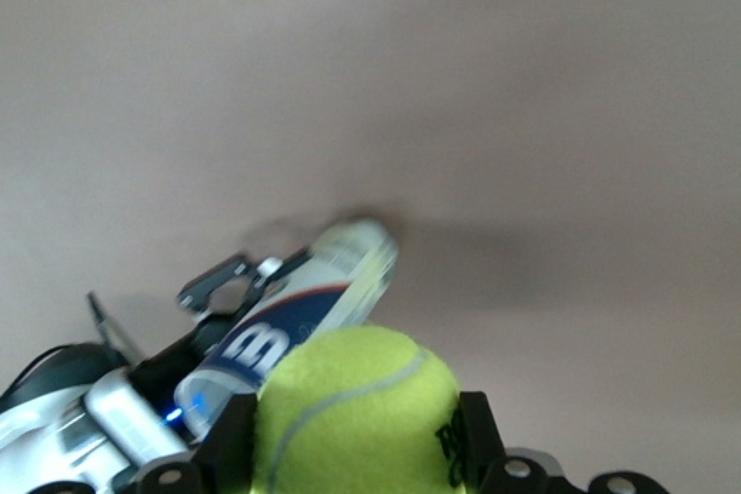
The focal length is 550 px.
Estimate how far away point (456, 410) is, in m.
0.152
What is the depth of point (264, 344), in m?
0.357
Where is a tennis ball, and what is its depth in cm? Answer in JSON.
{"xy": [351, 466], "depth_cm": 13.6}
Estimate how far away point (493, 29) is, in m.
0.379
